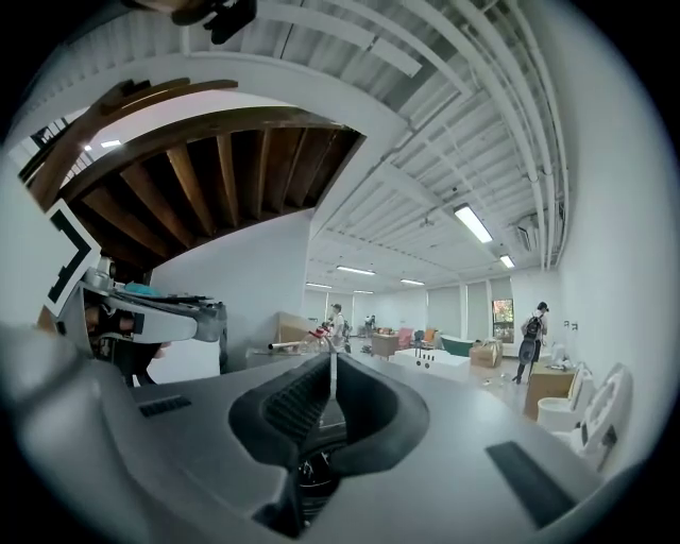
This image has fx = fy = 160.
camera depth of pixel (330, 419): 0.41 meters
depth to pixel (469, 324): 3.98 meters
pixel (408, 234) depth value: 2.79 meters
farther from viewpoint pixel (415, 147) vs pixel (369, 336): pixel (369, 336)
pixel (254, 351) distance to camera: 1.37 meters
